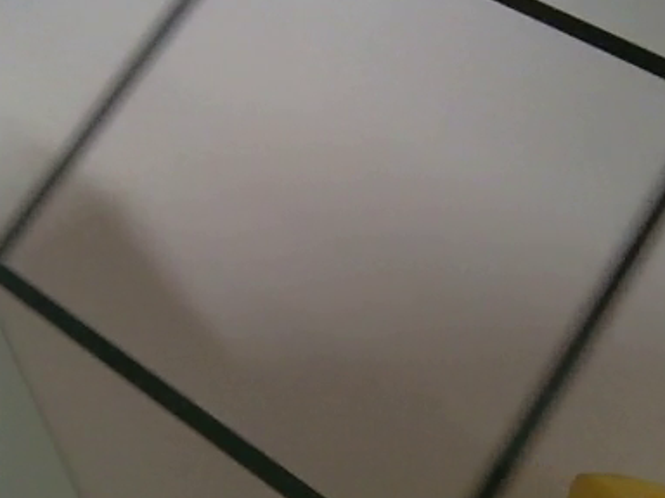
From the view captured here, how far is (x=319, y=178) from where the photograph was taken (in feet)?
0.43

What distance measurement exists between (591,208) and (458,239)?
2.4 centimetres

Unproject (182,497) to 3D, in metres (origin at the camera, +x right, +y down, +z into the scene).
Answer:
(-0.026, 0.043, 0.116)

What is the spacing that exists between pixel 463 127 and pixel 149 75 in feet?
0.21

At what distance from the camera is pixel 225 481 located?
0.12m

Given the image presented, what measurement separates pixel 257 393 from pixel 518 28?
3.36 inches

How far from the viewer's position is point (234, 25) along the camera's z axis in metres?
0.14

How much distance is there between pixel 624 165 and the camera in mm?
129

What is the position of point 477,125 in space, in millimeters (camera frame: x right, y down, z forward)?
(27, -23, 132)

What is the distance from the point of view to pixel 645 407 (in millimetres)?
118

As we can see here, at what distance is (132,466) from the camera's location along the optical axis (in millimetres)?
118

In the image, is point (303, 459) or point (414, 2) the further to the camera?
point (414, 2)

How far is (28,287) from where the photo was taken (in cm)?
12.8

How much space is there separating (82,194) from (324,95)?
5.2 cm

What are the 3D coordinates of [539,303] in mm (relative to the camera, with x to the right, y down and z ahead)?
(35, 9, 123)

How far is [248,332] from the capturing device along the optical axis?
124 mm

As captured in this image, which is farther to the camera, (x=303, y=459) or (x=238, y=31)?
(x=238, y=31)

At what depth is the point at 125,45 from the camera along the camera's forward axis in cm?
14.1

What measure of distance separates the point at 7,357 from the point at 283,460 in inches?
2.17

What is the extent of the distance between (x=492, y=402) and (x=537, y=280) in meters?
0.02
